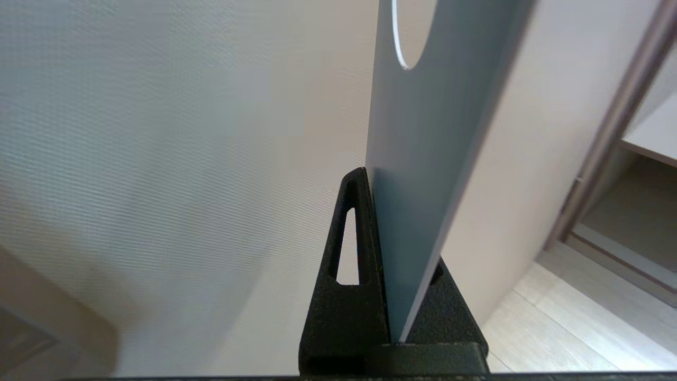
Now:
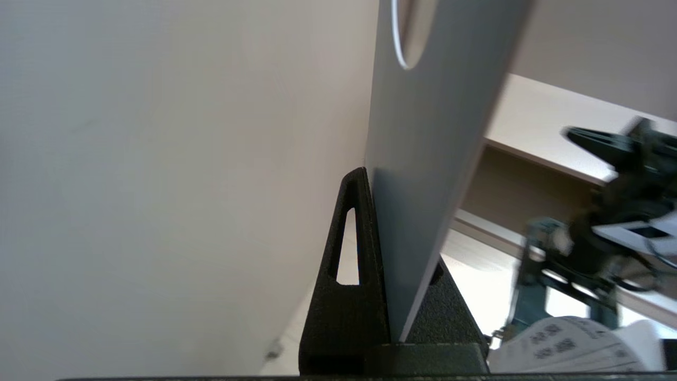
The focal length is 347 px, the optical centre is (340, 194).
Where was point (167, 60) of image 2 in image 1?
[340, 143]
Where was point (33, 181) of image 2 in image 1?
[182, 300]
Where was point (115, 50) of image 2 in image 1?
[280, 146]
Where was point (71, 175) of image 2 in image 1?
[221, 288]
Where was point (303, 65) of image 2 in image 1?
[505, 114]
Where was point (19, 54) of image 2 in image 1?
[174, 174]
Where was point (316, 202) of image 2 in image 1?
[486, 264]
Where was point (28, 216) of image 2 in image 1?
[176, 333]
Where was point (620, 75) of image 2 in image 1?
out of view
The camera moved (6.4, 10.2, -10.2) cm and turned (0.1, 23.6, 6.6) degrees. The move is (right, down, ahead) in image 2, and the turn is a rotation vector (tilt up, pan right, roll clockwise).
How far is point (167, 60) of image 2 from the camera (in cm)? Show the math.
Same point in image 1: (340, 143)
Lens distortion: small
Without the rotation = (340, 143) rotated by (-0.1, -23.6, -6.6) degrees = (182, 148)
Disparity in y = 148 - 60 = 88 px
Pixels from centre = 148 - 194 = -46 px
Depth = (focal length · move down - pixels from centre · move ahead) / disparity = (347 · 10.2 - (-46) · (-10.2)) / 88 = (3539.4 - 469.2) / 88 = 3070.2 / 88 = 34.9 cm
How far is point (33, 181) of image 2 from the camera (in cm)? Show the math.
Same point in image 1: (182, 300)
Lens distortion: small
Without the rotation = (182, 300) rotated by (-0.1, -23.6, -6.6) degrees = (-25, 372)
Disparity in y = 372 - 181 = 191 px
Pixels from centre = 372 - 194 = 178 px
Depth = (focal length · move down - pixels from centre · move ahead) / disparity = (347 · 10.2 - 178 · (-10.2)) / 191 = (3539.4 - (-1815.6)) / 191 = 5355 / 191 = 28.0 cm
